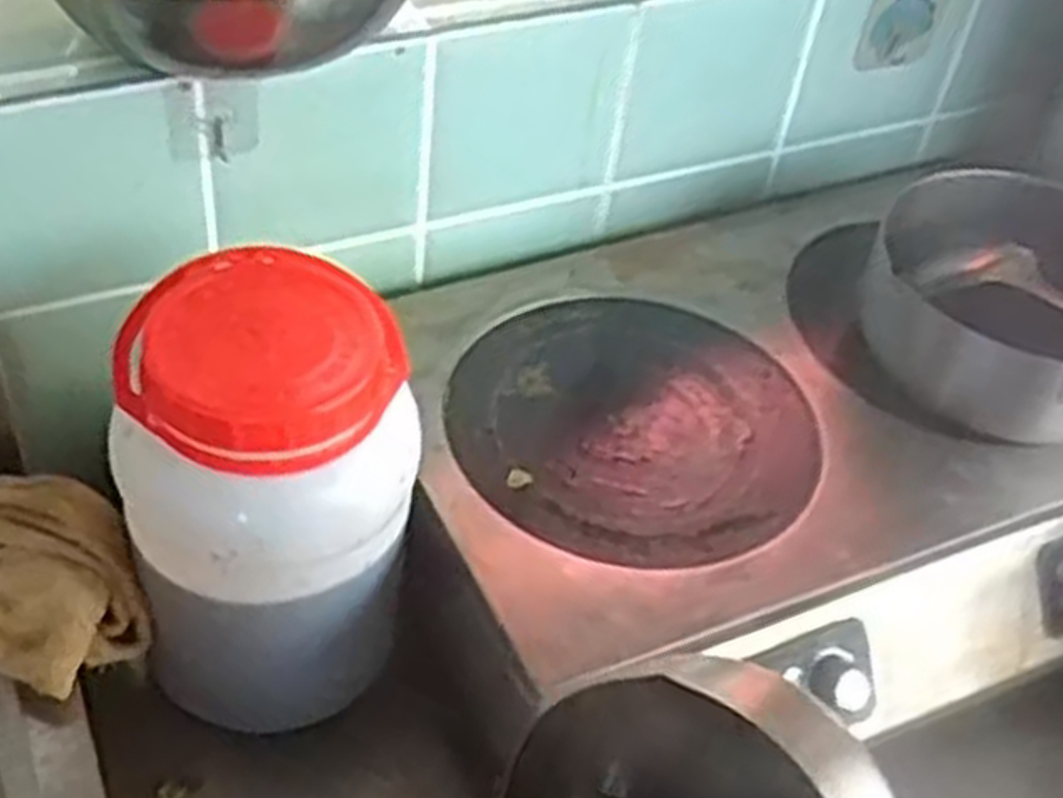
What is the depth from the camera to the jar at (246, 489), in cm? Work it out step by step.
Opposite edges: (264, 245), (264, 736)
Physical size across the view ≈ 28.9 cm
Apparent size = 736 − 245 = 491 px
Focal length ≈ 1270 px
Distance from the camera = focal length × physical size ÷ apparent size = 1270 × 28.9 ÷ 491 = 74.8 cm
